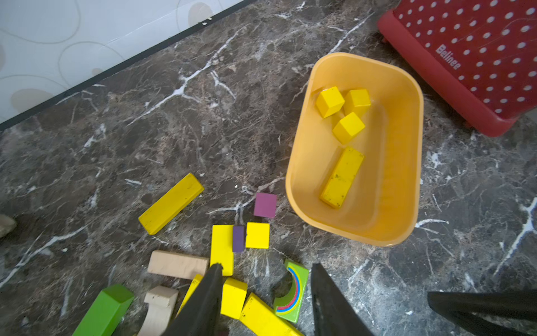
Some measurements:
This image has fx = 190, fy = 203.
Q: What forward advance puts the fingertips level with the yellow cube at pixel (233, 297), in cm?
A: Around 7.5 cm.
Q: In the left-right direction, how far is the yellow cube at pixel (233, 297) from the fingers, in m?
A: Left by 0.039 m.
